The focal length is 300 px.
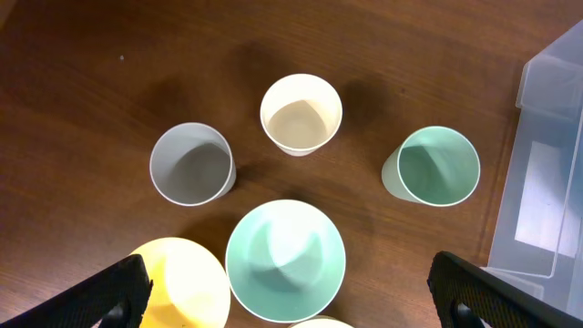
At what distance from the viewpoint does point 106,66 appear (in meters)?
0.380

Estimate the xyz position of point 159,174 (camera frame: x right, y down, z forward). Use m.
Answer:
(-0.128, 0.009, 0.285)

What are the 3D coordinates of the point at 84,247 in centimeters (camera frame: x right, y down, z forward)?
(-24.4, 9.6, 34.3)

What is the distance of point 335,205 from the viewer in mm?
352

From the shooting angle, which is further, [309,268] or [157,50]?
[157,50]

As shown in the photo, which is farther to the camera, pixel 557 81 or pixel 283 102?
pixel 557 81

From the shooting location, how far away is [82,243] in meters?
0.343

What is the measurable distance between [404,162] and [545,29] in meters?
0.272

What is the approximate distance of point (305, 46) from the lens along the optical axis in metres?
0.385

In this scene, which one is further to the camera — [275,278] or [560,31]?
[560,31]

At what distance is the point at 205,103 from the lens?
372mm

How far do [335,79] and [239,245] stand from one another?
0.233 meters

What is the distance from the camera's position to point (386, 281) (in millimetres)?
338

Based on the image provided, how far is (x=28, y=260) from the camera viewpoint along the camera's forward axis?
340 mm

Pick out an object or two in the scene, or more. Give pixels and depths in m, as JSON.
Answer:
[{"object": "mint bowl", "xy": [286, 261], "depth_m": 0.339}, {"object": "green cup", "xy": [438, 167], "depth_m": 0.334}, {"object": "yellow bowl", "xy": [182, 288], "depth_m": 0.333}, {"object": "cream cup", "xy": [301, 114], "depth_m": 0.364}, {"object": "grey cup", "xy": [190, 164], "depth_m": 0.353}]

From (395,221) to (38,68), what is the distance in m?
0.491

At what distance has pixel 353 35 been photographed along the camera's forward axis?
0.388m

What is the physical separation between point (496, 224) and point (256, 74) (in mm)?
345
